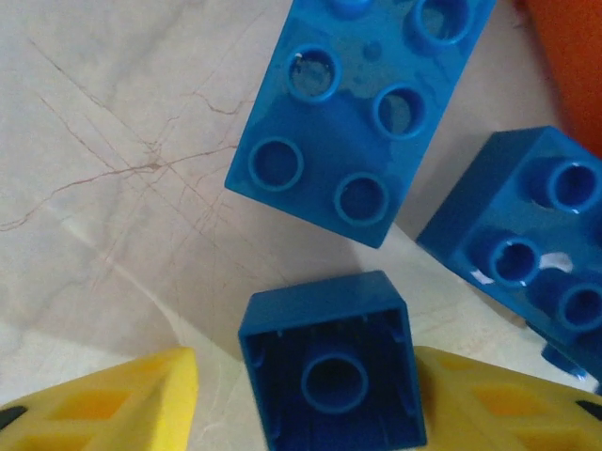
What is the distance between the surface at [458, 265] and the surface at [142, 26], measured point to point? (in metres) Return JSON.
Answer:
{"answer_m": 0.083}
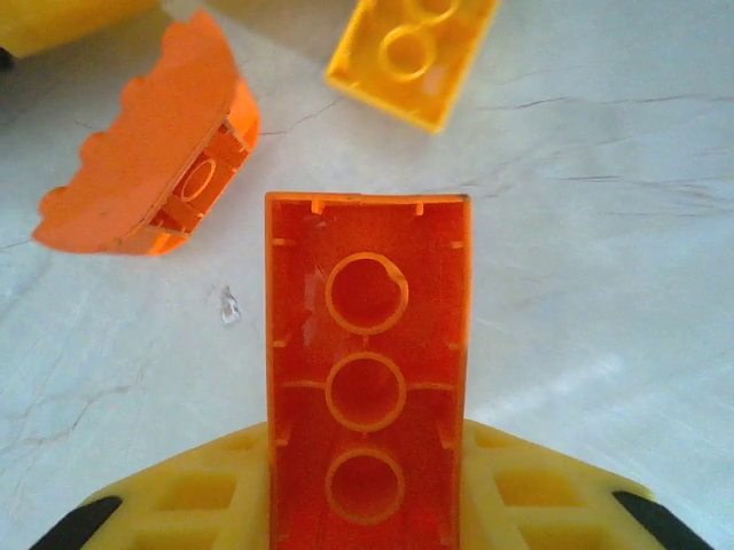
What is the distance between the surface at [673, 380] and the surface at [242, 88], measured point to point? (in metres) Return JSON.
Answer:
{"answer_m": 0.154}
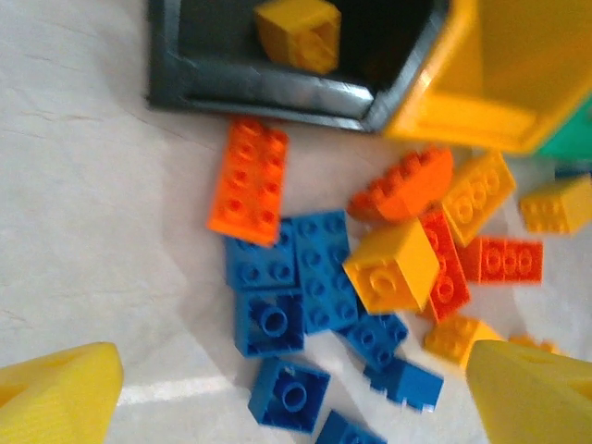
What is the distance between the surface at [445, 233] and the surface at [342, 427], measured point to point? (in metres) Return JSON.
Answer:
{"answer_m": 0.129}
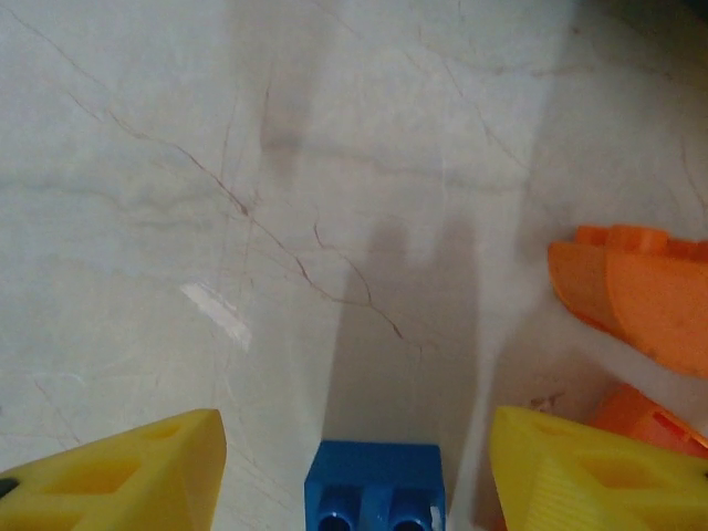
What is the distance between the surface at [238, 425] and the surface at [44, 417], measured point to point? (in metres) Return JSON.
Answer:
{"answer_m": 0.060}
